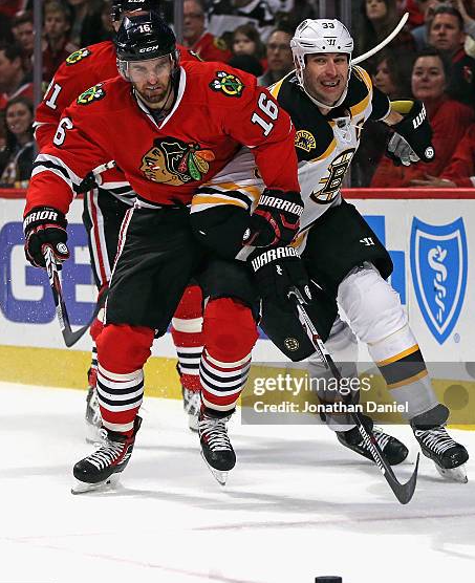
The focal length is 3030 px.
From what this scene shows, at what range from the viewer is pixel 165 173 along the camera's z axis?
27.5ft

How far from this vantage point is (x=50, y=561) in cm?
655

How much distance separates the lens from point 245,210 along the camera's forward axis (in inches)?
336

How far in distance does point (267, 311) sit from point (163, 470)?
2.14 feet

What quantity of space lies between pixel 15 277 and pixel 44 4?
51.5 inches

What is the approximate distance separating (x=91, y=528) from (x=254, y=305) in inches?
47.5

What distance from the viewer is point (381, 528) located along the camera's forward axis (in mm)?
7254

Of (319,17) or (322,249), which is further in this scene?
(319,17)

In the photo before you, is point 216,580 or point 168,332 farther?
point 168,332

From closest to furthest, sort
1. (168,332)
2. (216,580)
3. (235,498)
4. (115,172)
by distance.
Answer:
(216,580)
(235,498)
(115,172)
(168,332)

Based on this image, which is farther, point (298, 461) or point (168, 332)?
point (168, 332)

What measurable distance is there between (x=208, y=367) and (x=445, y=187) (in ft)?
8.09

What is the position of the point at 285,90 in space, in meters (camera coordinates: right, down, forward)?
(0.14, -0.58, 8.76)

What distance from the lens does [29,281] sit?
13.1 meters

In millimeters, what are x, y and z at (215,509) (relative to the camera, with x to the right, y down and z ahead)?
(-57, 565, 7872)

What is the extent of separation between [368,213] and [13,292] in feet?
8.80

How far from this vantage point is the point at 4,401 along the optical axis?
12.3 metres

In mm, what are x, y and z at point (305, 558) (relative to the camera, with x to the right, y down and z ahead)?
(148, 581, 6591)

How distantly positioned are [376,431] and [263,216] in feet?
3.88

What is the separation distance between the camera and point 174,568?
639 centimetres

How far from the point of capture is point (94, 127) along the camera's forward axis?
8.30 meters

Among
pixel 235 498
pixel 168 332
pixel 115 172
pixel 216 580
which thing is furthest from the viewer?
pixel 168 332

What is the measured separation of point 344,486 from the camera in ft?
28.1
